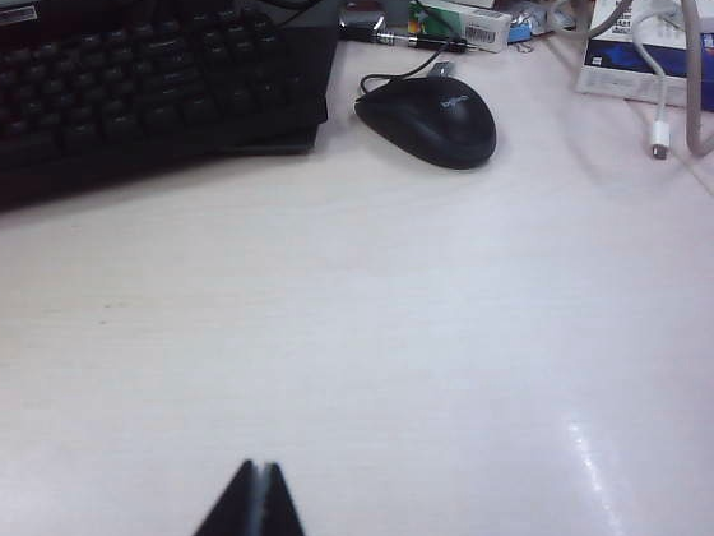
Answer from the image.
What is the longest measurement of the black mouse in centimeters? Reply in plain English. Along its longest axis, the black mouse measures 9.0 centimetres.
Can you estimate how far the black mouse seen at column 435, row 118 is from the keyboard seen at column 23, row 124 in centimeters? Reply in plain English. In the real scene, the keyboard seen at column 23, row 124 and the black mouse seen at column 435, row 118 are separated by 24.9 centimetres, point to point.
